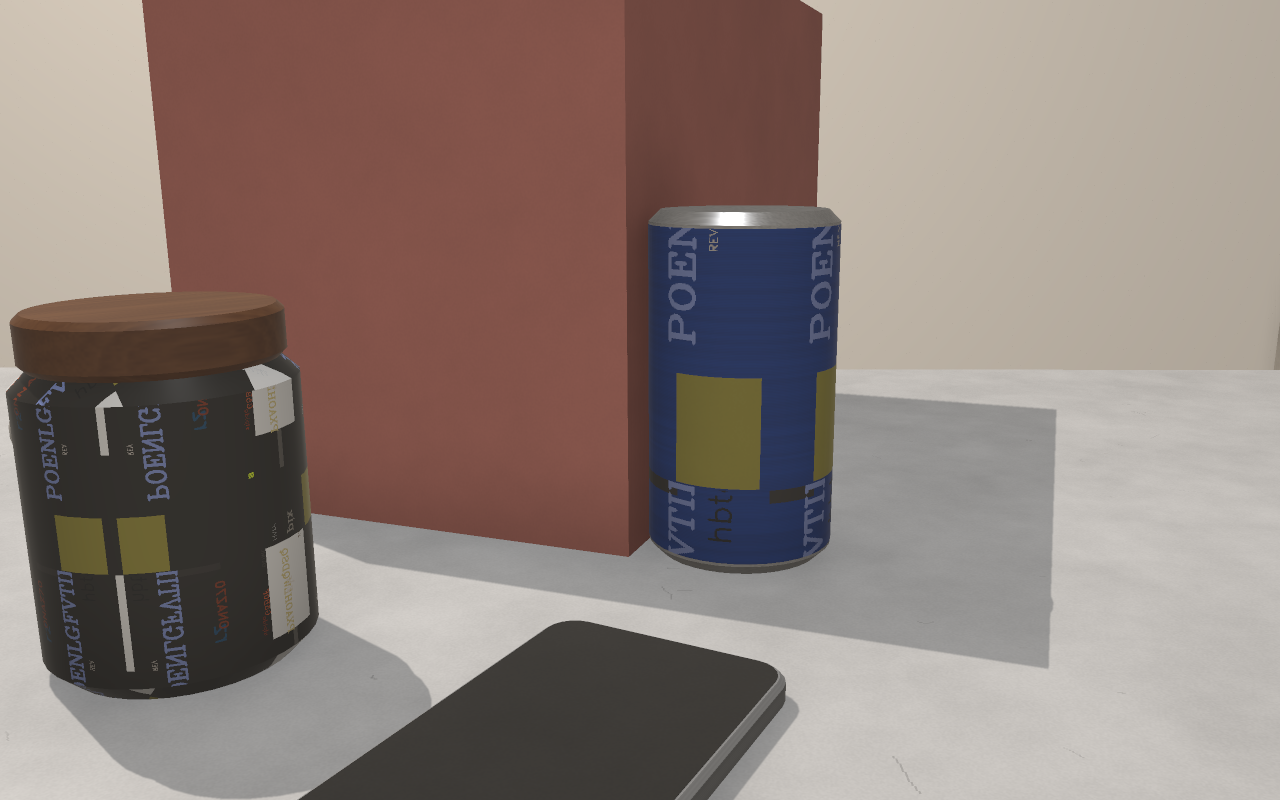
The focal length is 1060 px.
Point 603,658 appears at a camera distance of 0.283 m.
Comparing the can at 742,384 with the jar at 162,489, the object at greater depth is the can.
The camera is separated from point 745,266 by 0.335 m.
From the viewpoint of this photo, point 718,363 is 0.343 m away.
